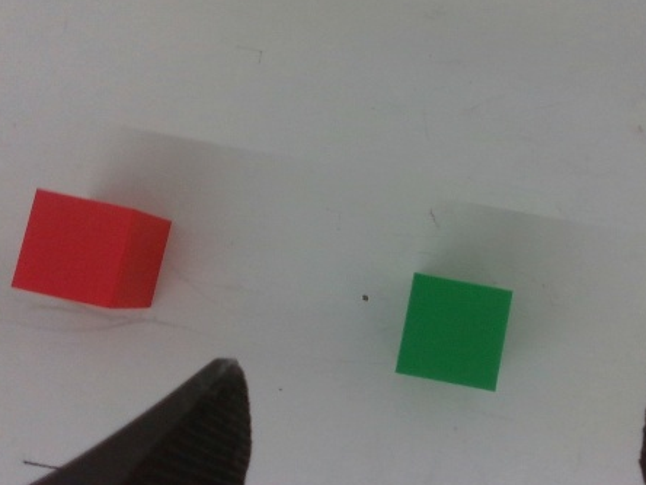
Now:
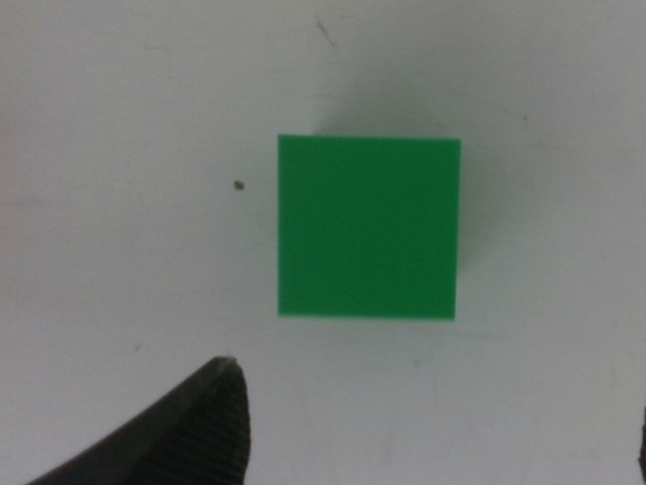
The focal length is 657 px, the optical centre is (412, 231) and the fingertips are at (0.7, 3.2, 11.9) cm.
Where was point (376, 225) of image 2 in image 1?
[460, 330]
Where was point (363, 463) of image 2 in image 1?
out of view
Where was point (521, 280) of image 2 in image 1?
[530, 385]
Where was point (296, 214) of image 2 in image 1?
[417, 317]
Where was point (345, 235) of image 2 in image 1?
[441, 333]
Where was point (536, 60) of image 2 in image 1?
[554, 254]
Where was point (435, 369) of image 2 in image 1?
[468, 435]
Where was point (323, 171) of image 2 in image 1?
[437, 296]
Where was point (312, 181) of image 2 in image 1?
[429, 301]
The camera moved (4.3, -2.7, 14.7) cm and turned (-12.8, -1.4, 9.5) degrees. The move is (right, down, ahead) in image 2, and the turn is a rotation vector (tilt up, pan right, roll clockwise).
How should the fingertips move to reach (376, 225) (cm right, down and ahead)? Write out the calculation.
Same point in image 1: (460, 330)
Lens distortion: small
With the camera's turn undone = (460, 330) rotated by (12.8, 1.4, -9.5) degrees = (479, 173)
Parallax in x = 479 - 376 = 103 px
Pixels from centre = 479 - 412 = 67 px
Depth = (focal length * move right - pixels from centre * move ahead) / parallax = (657 * 4.3 - 67 * 14.7) / 103 = (2825.1 - 984.9) / 103 = 1840.2 / 103 = 17.9 cm
Right of the camera = (x - centre x) * depth / focal length = (376 - 412) * 17.9 / 657 = -1.0 cm
Down from the camera = (y - centre y) * depth / focal length = (225 - 231) * 17.9 / 657 = -0.2 cm
Offset = (right, down, depth) - fingertips = (-1.0, -0.2, 17.9) - (0.7, 3.2, 11.9) = (-1.7, -3.4, 6.0) cm
If I closed now, would that point be between the fingertips? no
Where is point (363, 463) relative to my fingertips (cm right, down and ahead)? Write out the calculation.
Same point in image 1: out of view, so can't triangulate
Depth by eye ≈ 24.5 cm
Right of the camera = (x - centre x) * depth / focal length = (363 - 412) * 24.5 / 657 = -1.8 cm
Down from the camera = (y - centre y) * depth / focal length = (463 - 231) * 24.5 / 657 = 8.7 cm
Offset = (right, down, depth) - fingertips = (-1.8, 8.7, 24.5) - (0.7, 3.2, 11.9) = (-2.5, 5.5, 12.6) cm
If I closed now, would that point be between the fingertips? no
